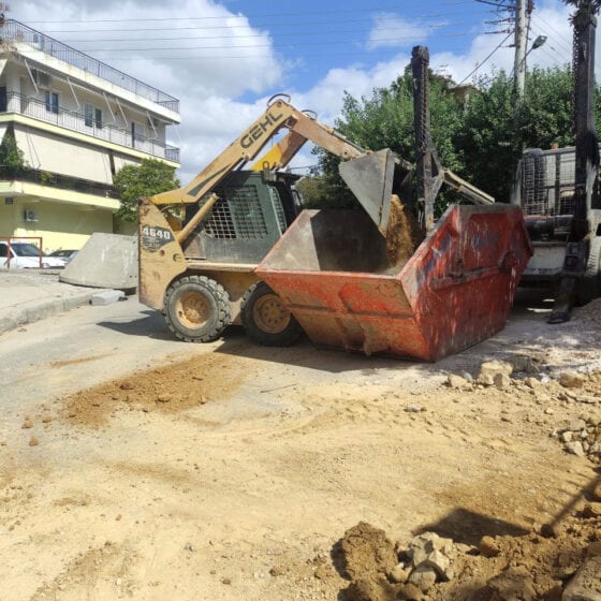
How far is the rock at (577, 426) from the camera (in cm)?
441.8
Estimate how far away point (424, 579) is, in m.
2.578
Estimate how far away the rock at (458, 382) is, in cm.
557.0
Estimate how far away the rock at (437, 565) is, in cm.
262.9
